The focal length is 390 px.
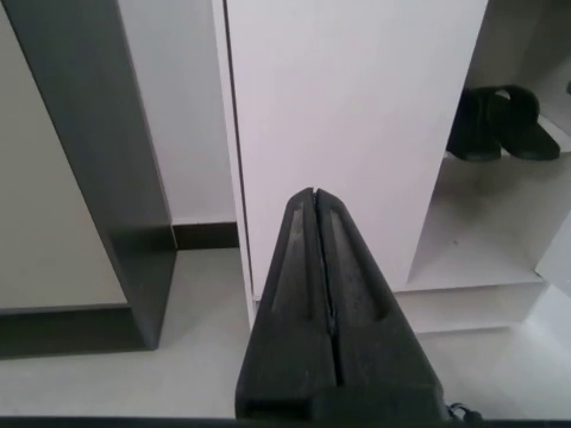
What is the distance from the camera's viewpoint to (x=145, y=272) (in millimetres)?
642

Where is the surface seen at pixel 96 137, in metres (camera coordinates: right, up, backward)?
(-0.234, 0.095, -0.482)

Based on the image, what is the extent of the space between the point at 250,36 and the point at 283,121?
0.092 metres

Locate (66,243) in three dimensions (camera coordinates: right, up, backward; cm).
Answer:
(-28.1, -3.8, -49.4)

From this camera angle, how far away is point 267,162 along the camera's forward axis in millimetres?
442

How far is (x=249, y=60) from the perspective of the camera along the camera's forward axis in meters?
0.368

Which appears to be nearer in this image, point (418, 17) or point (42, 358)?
point (418, 17)

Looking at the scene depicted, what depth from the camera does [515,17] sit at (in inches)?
24.29

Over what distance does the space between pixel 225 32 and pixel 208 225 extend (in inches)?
20.53

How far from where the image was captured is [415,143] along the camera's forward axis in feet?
1.447

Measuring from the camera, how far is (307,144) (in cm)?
43.1

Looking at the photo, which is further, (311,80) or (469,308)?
(469,308)

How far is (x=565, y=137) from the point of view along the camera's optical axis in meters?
0.563

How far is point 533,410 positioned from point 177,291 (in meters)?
0.636

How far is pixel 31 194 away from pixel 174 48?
0.303 meters

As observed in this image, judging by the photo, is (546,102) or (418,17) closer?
(418,17)

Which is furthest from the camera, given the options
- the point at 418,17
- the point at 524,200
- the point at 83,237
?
the point at 524,200

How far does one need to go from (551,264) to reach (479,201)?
18.0cm

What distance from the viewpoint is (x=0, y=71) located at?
34.6 cm

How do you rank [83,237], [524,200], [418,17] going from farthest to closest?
[524,200], [83,237], [418,17]

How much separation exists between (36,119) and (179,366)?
0.443 meters

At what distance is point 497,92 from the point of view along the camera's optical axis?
0.588m

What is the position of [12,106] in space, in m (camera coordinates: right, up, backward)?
(-0.262, 0.103, -0.370)
